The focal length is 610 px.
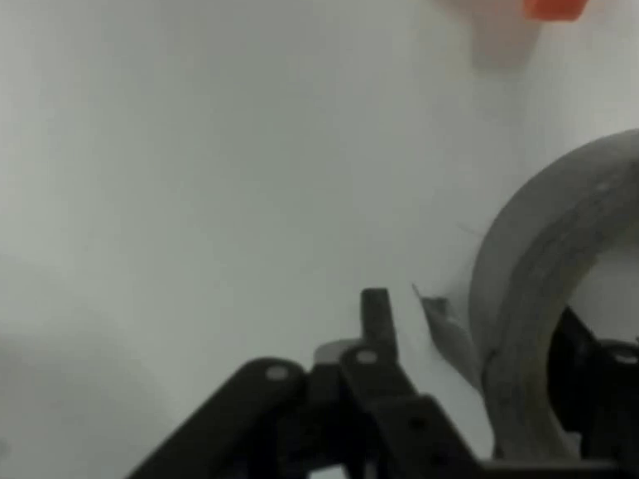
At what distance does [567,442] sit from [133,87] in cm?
14.7

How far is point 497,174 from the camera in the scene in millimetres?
167

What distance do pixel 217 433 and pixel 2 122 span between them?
0.435 feet

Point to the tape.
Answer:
(539, 271)

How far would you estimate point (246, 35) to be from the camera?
0.169 meters

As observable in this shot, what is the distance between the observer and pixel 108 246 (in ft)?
0.620

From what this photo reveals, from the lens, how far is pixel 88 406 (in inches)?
7.98

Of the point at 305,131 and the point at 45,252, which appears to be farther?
the point at 45,252

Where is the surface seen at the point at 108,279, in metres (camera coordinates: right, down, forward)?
(-0.066, 0.012, 0.191)

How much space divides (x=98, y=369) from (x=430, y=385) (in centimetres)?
10.7

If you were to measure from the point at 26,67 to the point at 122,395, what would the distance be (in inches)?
4.13

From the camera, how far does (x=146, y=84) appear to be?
17.6 centimetres

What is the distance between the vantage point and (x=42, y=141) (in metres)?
0.185

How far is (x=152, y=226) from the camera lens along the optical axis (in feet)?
0.608

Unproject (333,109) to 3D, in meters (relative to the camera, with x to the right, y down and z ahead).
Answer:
(0.004, -0.036, 0.170)

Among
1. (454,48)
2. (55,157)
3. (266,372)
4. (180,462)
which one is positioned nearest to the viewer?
(180,462)

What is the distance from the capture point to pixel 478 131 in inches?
6.49

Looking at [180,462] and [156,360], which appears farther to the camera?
[156,360]
